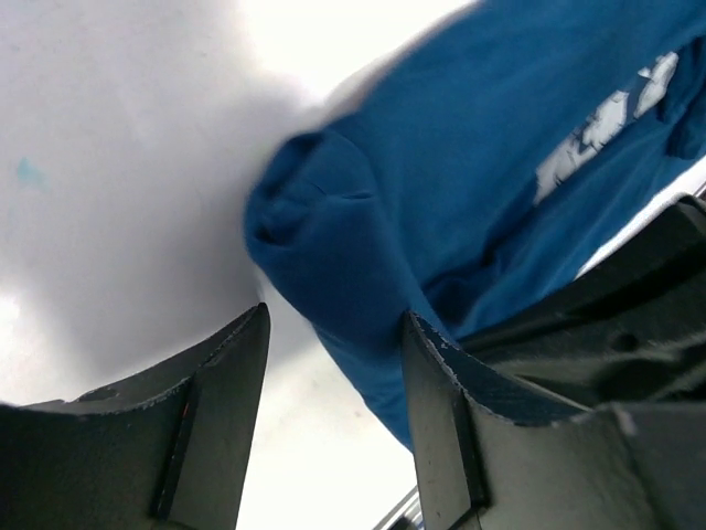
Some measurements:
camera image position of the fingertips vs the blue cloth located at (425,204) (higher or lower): Lower.
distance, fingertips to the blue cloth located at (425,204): 0.060 metres.
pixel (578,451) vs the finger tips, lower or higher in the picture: Lower.
